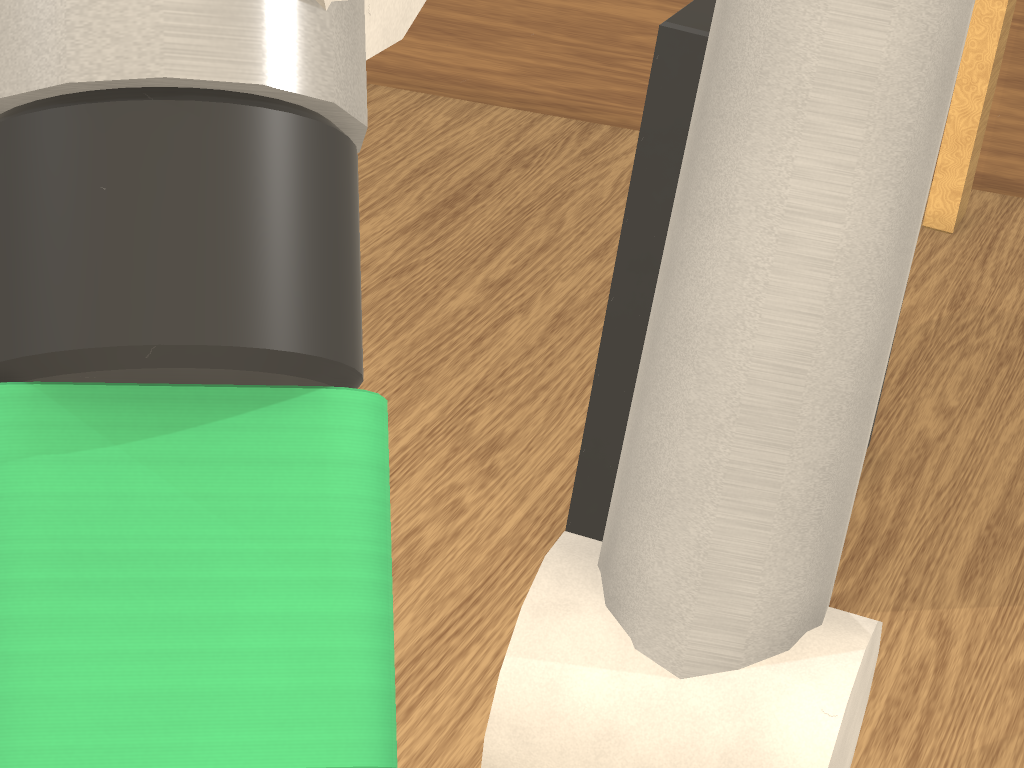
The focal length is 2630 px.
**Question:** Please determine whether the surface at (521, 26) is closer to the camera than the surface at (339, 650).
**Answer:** No

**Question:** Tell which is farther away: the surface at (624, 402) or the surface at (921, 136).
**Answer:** the surface at (624, 402)

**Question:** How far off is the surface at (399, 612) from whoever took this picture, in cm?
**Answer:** It's roughly 264cm from the lens.

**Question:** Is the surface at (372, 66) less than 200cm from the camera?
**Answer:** No

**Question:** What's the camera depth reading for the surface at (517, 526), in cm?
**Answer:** 286cm or so.

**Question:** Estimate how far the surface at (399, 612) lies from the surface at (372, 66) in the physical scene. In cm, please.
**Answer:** I get 180cm.

